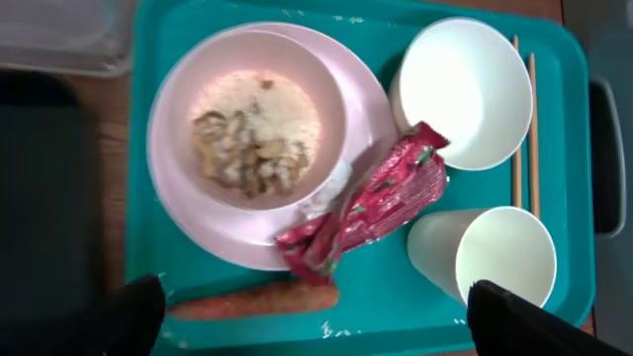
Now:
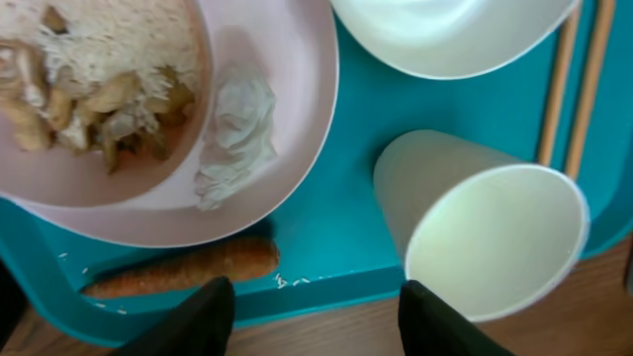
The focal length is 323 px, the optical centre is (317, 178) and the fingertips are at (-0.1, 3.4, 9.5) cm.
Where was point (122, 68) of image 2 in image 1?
[280, 136]
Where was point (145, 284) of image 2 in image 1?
[230, 304]
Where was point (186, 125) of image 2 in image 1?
[299, 179]
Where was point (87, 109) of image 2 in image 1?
[255, 154]
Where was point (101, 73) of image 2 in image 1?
[269, 136]
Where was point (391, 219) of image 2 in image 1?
[426, 266]
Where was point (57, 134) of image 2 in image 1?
[222, 171]
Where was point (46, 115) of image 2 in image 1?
[224, 156]
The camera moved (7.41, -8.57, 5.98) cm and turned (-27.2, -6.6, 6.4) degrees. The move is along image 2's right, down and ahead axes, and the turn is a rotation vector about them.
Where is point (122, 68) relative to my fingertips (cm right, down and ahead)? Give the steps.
Same point in image 1: (280, 136)
Lens distortion: small
Without the rotation = (280, 136) rotated by (27.2, 6.6, -6.4) degrees = (299, -40)
Shift in x = 299 − 122 = 177 px
Pixels from centre = 299 − 317 = -18 px
Depth = (focal length × move right − pixels from centre × move ahead) ÷ shift = (323 × 7.41 − (-18) × 5.98) ÷ 177 = (2393.43 − (-107.64)) ÷ 177 = 2501.07 ÷ 177 = 14.1 cm
Right of the camera ≈ -8.7 cm
Down from the camera ≈ -4.9 cm
Offset = (right, down, depth) − fingertips = (-8.7, -4.9, 14.1) − (-0.1, 3.4, 9.5) = (-8.6, -8.3, 4.6) cm
Between the fingers? no
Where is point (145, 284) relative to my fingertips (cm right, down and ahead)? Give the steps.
Same point in image 1: (230, 304)
Lens distortion: small
Without the rotation = (230, 304) rotated by (27.2, 6.6, -6.4) degrees = (279, 150)
Shift in x = 279 − 145 = 134 px
Pixels from centre = 279 − 317 = -38 px
Depth = (focal length × move right − pixels from centre × move ahead) ÷ shift = (323 × 7.41 − (-38) × 5.98) ÷ 134 = (2393.43 − (-227.24)) ÷ 134 = 2620.67 ÷ 134 = 19.6 cm
Right of the camera = (x − centre x) × depth ÷ focal length = (145 − 317) × 19.6 ÷ 323 = -10.4 cm
Down from the camera = (y − centre y) × depth ÷ focal length = (284 − 178) × 19.6 ÷ 323 = 6.4 cm
Offset = (right, down, depth) − fingertips = (-10.4, 6.4, 19.6) − (-0.1, 3.4, 9.5) = (-10.3, 3.0, 10.1) cm
Between the fingers? no
